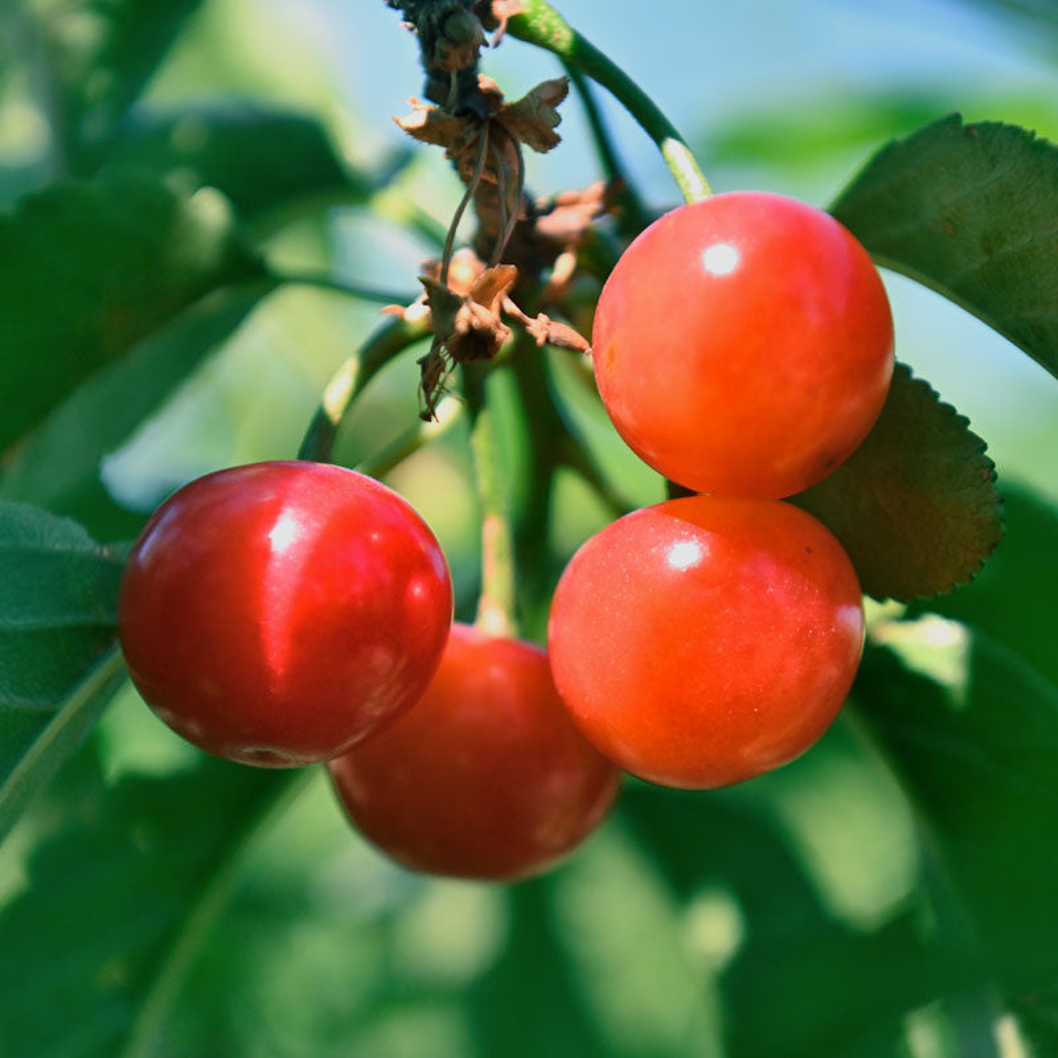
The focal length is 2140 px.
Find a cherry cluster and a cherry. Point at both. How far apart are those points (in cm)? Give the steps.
Cherry cluster: pixel (627, 611), depth ≈ 13.3 cm
Cherry: pixel (283, 610), depth ≈ 12.9 cm
Offset in the image plane ≈ 2.1 cm
Depth offset = 13.3 − 12.9 = 0.4 cm
Distance = √(offset in the image plane² + depth offset²) = √(2.1² + 0.4²) = 2.1 cm
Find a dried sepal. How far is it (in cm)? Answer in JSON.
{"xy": [536, 115], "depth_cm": 13.5}
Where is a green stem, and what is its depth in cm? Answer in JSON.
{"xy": [489, 512], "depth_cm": 16.2}
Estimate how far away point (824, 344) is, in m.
0.124
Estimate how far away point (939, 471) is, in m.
0.135
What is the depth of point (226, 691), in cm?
12.9
